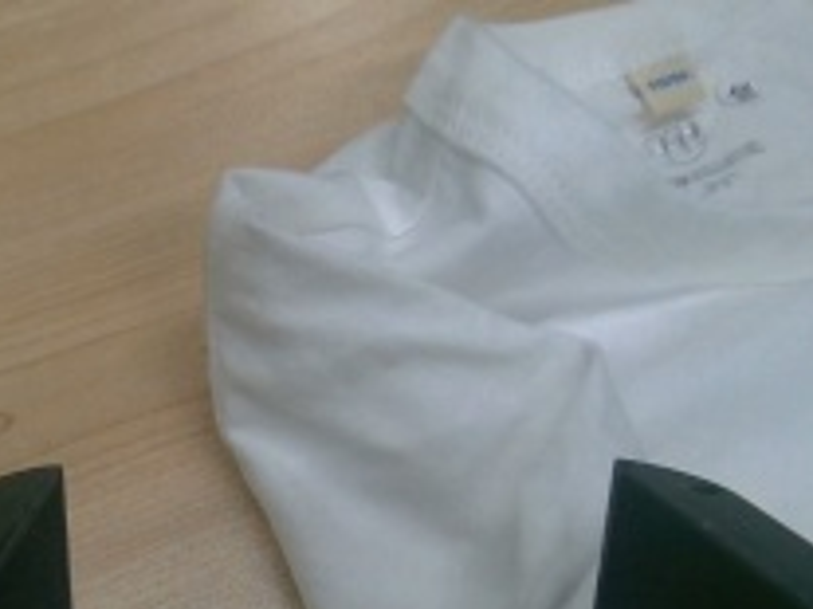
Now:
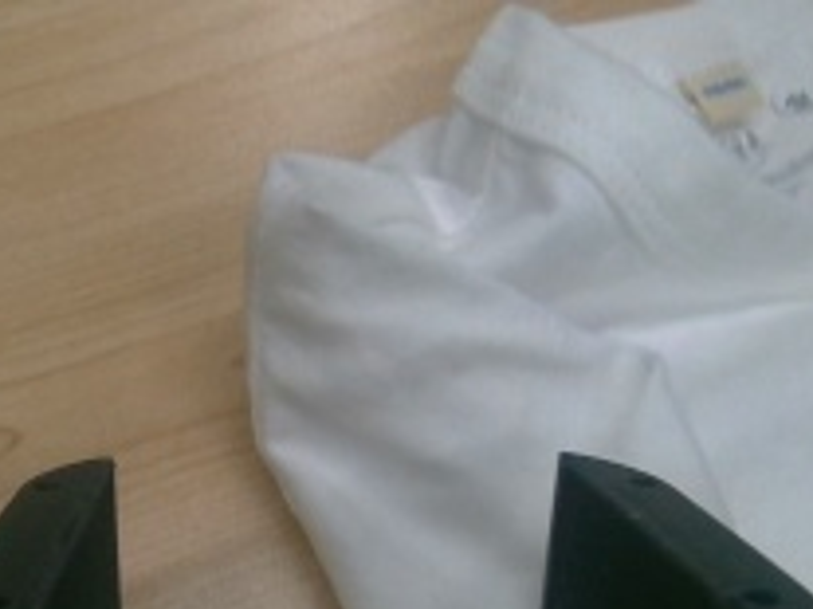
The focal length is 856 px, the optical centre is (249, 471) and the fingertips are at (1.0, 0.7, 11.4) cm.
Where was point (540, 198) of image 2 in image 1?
[474, 206]
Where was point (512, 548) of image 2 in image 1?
[457, 524]
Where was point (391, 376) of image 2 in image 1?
[329, 372]
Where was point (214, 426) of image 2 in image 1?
[185, 408]
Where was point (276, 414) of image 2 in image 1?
[234, 404]
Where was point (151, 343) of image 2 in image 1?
[130, 332]
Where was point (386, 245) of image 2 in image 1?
[319, 258]
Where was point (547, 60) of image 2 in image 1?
[487, 78]
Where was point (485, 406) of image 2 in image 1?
[417, 397]
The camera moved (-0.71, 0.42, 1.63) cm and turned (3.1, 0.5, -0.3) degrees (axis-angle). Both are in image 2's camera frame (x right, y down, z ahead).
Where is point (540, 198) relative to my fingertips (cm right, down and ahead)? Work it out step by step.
Match in image 1: (474, 206)
Lens distortion: small
Corrected for the turn = (474, 206) rotated by (-3.1, -0.5, 0.3) degrees = (464, 258)
Shift in x = 464 - 540 = -76 px
Pixels from centre = 464 - 249 = 215 px
Depth = (focal length × move right - pixels from centre × move ahead) / shift = (856 × (-0.71) - 215 × 1.63) / (-76) = (-607.76 - 350.45) / (-76) = -958.21 / (-76) = 12.6 cm
Right of the camera = (x - centre x) × depth / focal length = (540 - 249) × 12.6 / 856 = 4.3 cm
Down from the camera = (y - centre y) × depth / focal length = (198 - 471) × 12.6 / 856 = -4.0 cm
Offset = (right, down, depth) - fingertips = (4.3, -4.0, 12.6) - (1.0, 0.7, 11.4) = (3.3, -4.7, 1.2) cm
Would the fingertips close on that exact spot? no
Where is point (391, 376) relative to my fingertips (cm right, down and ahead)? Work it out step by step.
Match in image 1: (329, 372)
Lens distortion: small
Corrected for the turn = (329, 372) rotated by (-3.1, -0.5, 0.3) degrees = (322, 419)
Shift in x = 322 - 391 = -69 px
Pixels from centre = 322 - 249 = 73 px
Depth = (focal length × move right - pixels from centre × move ahead) / shift = (856 × (-0.71) - 73 × 1.63) / (-69) = (-607.76 - 118.99) / (-69) = -726.75 / (-69) = 10.5 cm
Right of the camera = (x - centre x) × depth / focal length = (391 - 249) × 10.5 / 856 = 1.7 cm
Down from the camera = (y - centre y) × depth / focal length = (376 - 471) × 10.5 / 856 = -1.2 cm
Offset = (right, down, depth) - fingertips = (1.7, -1.2, 10.5) - (1.0, 0.7, 11.4) = (0.7, -1.9, -0.9) cm
Would the fingertips close on that exact spot? no
